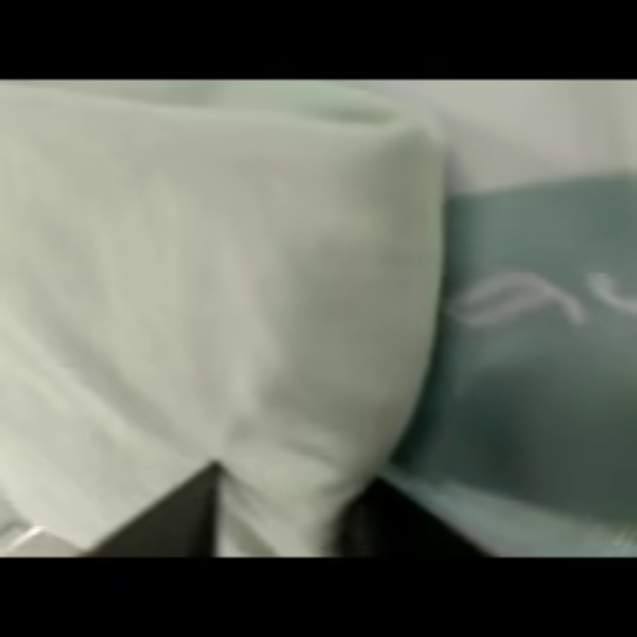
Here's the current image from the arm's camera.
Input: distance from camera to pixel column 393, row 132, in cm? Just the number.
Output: 12.7
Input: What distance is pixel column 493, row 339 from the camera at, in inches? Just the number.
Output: 5.2
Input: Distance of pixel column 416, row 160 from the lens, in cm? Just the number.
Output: 12.7
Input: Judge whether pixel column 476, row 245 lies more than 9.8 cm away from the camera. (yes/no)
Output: Yes
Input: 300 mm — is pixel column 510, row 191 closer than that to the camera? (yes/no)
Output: Yes
